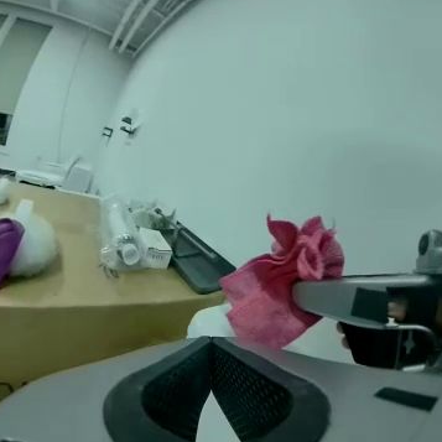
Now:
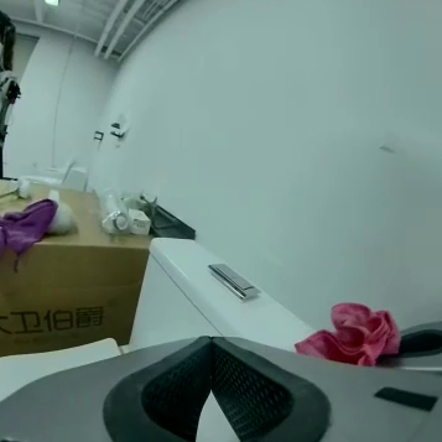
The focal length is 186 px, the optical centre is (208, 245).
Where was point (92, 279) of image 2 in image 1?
[83, 347]
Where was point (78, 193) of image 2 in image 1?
[76, 198]
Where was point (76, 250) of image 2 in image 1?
[50, 315]
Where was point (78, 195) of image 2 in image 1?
[75, 199]
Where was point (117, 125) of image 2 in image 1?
[128, 120]
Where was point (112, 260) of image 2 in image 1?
[114, 322]
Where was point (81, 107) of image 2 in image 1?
[91, 101]
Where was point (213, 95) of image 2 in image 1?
[264, 84]
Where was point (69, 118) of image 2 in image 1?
[78, 112]
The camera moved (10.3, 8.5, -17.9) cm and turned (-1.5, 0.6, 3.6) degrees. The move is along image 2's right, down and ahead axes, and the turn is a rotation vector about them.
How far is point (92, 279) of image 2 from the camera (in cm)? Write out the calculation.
Match in image 1: (83, 347)
Lens distortion: too large to triangulate
Depth by eye ≈ 42.9 cm
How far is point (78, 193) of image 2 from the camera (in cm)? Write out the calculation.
Match in image 1: (76, 198)
Lens distortion: too large to triangulate
Depth by eye ≈ 74.0 cm
